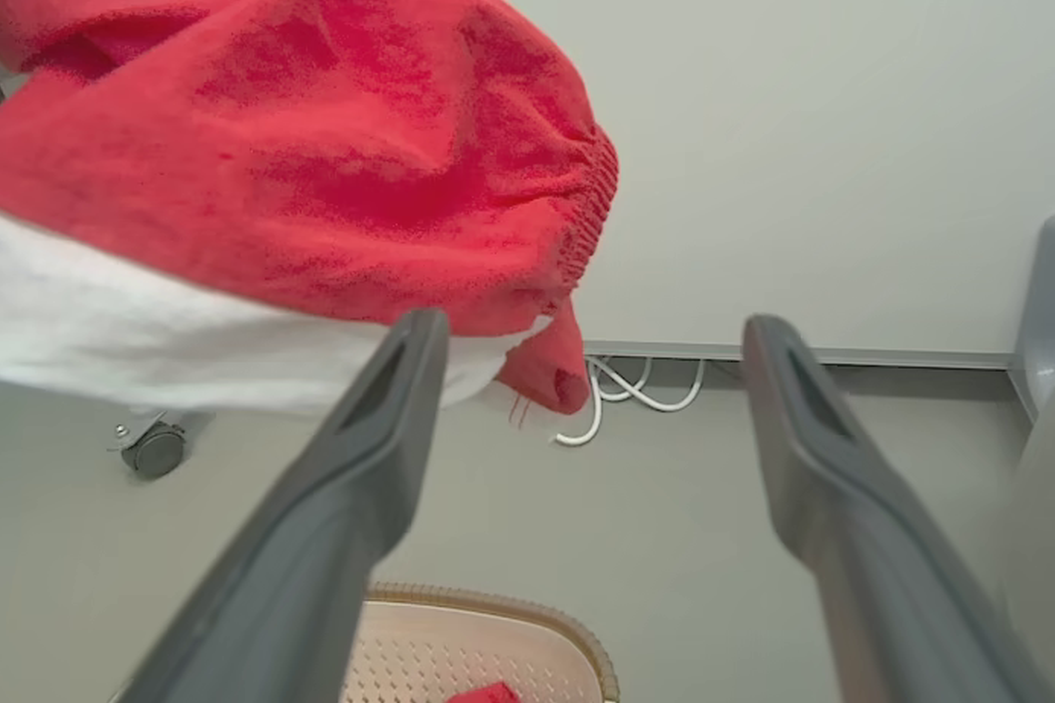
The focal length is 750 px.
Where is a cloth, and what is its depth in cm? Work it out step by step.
Location: (297, 128)
Opposite edges: (10, 64), (588, 105)
Size in the image = sqrt((588 - 10)^2 + (105 - 64)^2) = 579 px
Physical size: about 11.6 cm
Distance from the camera = focal length * physical size / size in the image = 750 * 11.6 / 579 = 15.0 cm
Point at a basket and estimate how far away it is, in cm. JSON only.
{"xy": [446, 641], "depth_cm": 50.4}
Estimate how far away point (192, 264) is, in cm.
12.5
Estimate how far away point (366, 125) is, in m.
0.149
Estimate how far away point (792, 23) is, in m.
0.613
